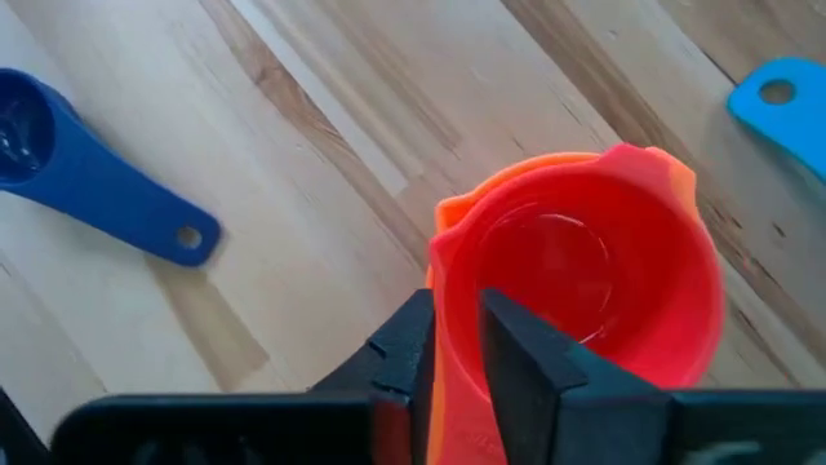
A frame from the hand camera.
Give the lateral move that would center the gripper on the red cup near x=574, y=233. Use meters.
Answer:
0.048 m right
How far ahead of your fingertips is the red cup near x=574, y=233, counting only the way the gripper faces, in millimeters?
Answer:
About 54 mm
